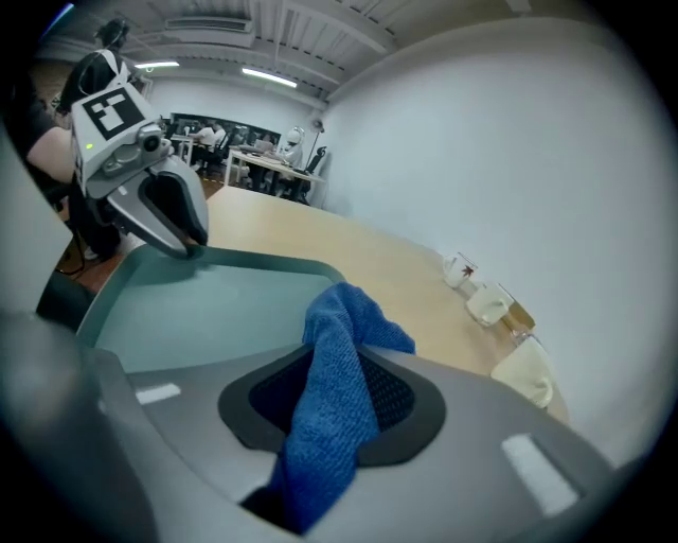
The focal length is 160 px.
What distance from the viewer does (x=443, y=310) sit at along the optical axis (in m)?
0.279

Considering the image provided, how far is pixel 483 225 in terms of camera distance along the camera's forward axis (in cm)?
60.1

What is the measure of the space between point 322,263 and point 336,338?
13.0 centimetres

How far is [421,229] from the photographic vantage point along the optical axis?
94.5 cm

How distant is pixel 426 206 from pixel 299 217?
902 millimetres

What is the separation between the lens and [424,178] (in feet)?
3.030

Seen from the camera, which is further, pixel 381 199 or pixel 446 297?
pixel 381 199

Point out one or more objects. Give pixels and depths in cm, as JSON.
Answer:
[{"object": "cloth", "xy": [333, 392], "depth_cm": 6.8}, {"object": "tray", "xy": [201, 309], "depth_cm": 11.0}]

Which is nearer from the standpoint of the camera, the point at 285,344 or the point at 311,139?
the point at 285,344

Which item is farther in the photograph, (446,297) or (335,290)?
(446,297)

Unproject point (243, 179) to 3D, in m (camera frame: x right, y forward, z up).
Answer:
(-1.980, 2.841, 1.832)

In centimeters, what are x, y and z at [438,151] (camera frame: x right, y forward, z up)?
(66.2, 81.1, 76.0)

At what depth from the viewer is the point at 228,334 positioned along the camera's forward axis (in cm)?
10.6

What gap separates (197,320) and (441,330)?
0.311 m

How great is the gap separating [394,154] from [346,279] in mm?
1446

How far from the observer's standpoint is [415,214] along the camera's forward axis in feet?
3.228

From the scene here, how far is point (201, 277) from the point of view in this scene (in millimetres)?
132

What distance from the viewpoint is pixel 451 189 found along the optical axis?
2.465 feet
